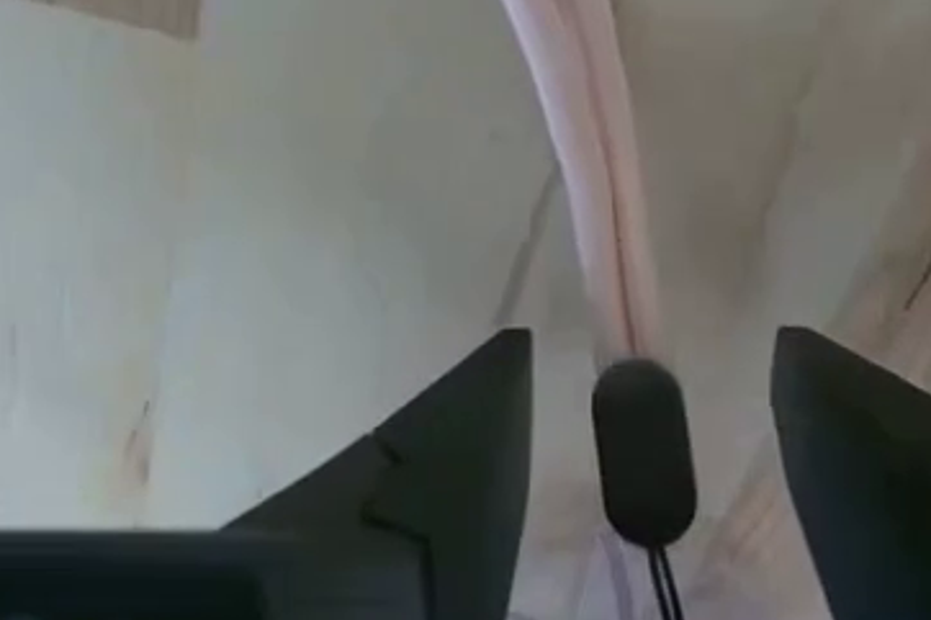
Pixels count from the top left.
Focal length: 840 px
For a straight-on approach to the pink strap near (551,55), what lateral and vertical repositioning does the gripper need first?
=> 1.3 centimetres to the left and 4.0 centimetres up, roughly.
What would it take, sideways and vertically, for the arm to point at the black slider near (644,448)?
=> The offset is 0.2 centimetres to the left and 0.7 centimetres down.
